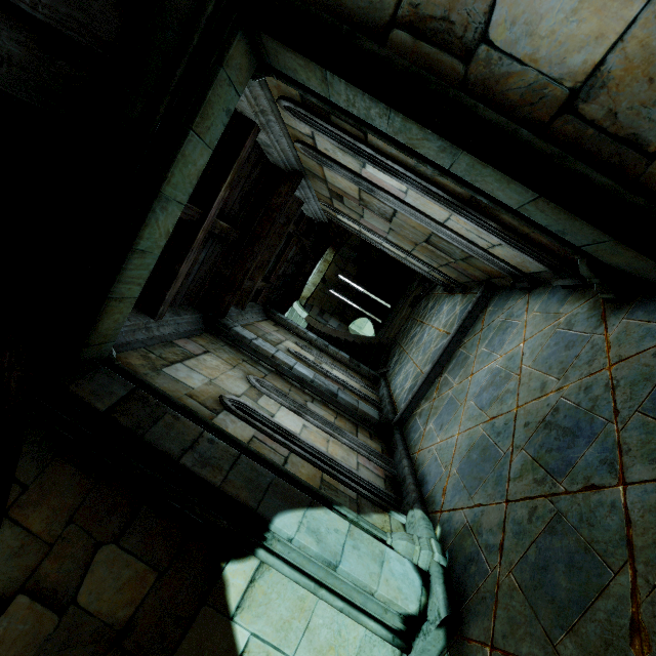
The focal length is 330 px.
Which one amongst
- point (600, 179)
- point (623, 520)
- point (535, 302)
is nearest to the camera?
point (623, 520)

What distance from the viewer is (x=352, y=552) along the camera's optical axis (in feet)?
8.71

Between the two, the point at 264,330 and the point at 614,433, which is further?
the point at 264,330

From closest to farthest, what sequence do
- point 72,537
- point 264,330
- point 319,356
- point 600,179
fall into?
1. point 600,179
2. point 72,537
3. point 264,330
4. point 319,356

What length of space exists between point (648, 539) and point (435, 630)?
1614 millimetres

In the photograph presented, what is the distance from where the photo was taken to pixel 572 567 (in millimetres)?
1925

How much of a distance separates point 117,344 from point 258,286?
4761mm

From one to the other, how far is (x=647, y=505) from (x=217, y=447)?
2.85 meters

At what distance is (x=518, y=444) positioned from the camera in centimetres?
293

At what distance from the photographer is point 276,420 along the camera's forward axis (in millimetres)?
4074

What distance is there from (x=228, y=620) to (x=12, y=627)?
1420 mm

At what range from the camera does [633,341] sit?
7.93 ft

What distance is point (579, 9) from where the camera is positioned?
177cm

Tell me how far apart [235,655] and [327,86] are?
4.28 meters

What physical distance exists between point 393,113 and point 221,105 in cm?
134

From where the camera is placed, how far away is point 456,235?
13.8 ft

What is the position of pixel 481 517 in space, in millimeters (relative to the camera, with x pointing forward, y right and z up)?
(2838, 1326, -1636)

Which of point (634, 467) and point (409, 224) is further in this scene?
point (409, 224)

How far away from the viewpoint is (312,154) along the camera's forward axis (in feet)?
14.9

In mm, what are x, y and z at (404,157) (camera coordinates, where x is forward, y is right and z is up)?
(3131, 729, 1629)

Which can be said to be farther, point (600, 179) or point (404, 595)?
point (404, 595)

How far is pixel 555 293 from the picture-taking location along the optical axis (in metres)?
3.78

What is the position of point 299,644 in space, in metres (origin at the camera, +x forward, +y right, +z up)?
(2.48, -0.21, -2.40)
